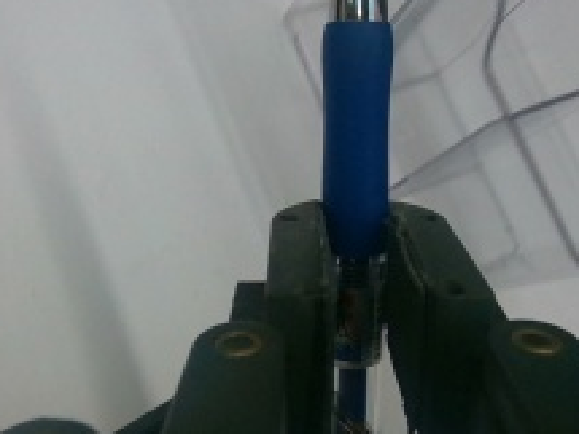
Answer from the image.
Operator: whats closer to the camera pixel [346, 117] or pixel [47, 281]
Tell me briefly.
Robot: Should be pixel [346, 117].
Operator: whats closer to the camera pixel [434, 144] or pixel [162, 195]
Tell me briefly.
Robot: Should be pixel [162, 195].
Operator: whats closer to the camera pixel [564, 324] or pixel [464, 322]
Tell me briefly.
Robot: Should be pixel [464, 322].
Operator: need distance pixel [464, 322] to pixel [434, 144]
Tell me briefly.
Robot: Roughly 175 mm in a straight line.
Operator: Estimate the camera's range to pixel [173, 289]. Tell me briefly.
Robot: Its depth is about 196 mm.
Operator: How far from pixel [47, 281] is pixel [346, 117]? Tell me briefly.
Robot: Around 130 mm, point to point.
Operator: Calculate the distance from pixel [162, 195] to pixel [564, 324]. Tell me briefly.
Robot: 167 mm
